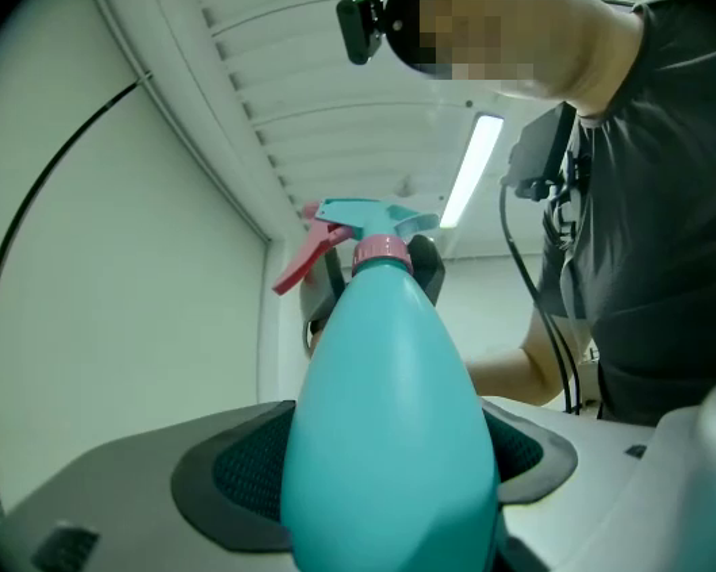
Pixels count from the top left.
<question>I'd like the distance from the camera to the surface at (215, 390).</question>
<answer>Looks like 118.7 cm.</answer>
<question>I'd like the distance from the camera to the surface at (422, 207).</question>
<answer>Looks like 232.1 cm.</answer>
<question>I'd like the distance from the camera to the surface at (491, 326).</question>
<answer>Looks like 253.5 cm.</answer>
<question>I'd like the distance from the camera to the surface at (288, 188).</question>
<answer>Looks like 203.7 cm.</answer>
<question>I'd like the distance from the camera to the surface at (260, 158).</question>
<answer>Looks like 155.7 cm.</answer>
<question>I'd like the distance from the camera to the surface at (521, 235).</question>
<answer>Looks like 266.4 cm.</answer>
